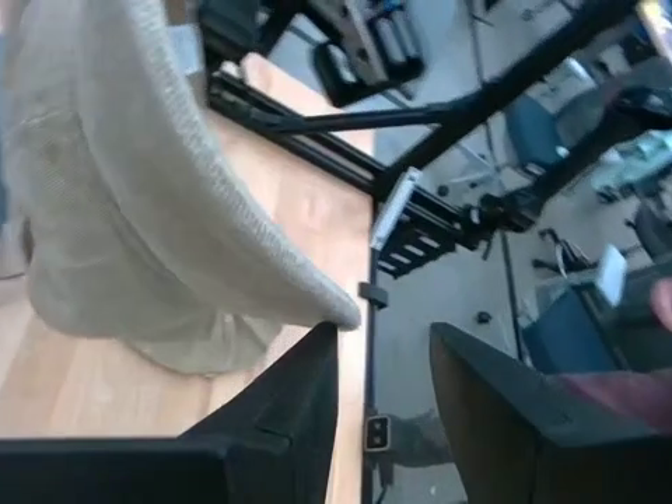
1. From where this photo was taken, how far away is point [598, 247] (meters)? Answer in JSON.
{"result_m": 3.71}
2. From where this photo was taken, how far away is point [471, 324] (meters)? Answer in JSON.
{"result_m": 2.33}
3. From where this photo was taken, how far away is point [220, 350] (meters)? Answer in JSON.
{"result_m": 0.53}
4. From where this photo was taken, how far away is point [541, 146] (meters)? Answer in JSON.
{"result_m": 2.46}
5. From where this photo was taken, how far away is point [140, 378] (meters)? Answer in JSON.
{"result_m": 0.48}
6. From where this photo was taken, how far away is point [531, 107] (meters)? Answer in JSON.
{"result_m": 2.65}
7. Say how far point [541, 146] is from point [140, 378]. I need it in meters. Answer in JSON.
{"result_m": 2.49}
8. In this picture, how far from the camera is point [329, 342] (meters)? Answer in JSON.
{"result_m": 0.09}
